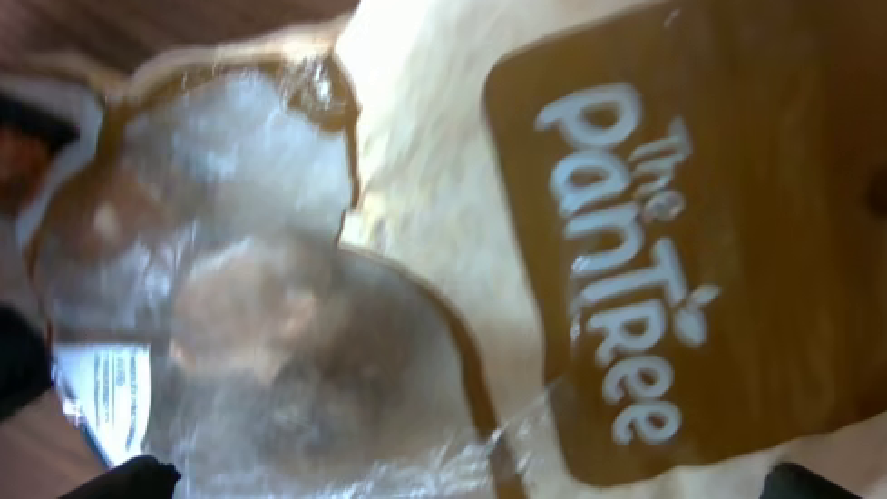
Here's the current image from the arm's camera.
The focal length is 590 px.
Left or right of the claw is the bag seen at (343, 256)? left
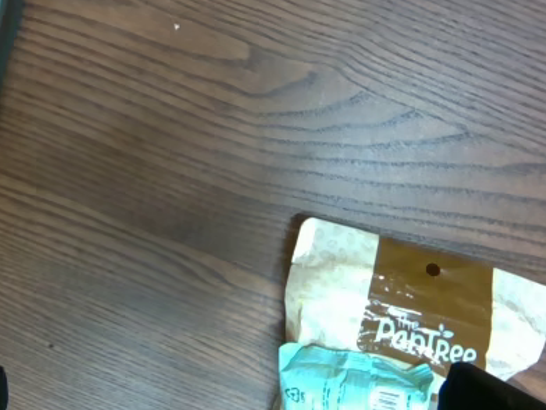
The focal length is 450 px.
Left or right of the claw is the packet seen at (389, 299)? right
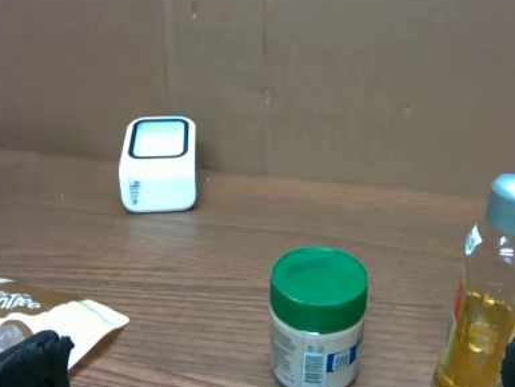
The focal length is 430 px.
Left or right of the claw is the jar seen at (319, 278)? right
